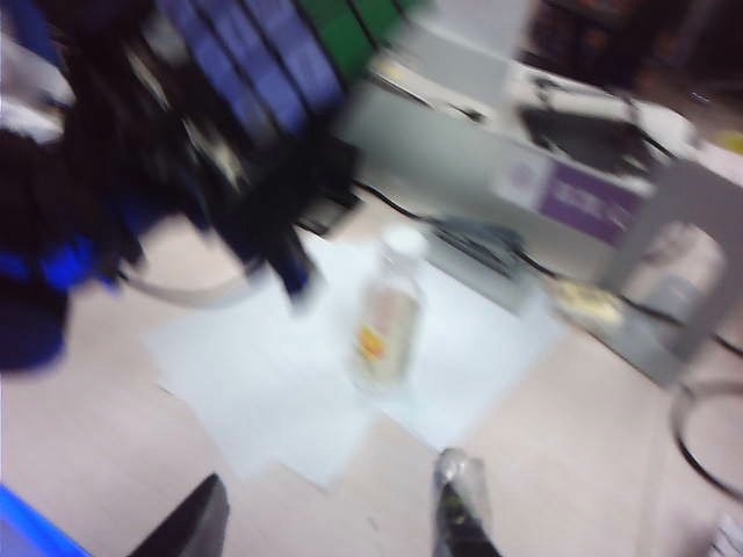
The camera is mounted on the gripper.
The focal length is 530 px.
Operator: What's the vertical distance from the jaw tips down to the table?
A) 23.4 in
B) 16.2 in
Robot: B
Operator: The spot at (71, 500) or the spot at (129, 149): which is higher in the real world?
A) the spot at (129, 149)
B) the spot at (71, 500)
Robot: A
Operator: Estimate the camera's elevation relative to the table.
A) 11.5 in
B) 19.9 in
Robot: B
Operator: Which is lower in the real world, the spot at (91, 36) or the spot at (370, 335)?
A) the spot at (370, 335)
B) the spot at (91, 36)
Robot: A
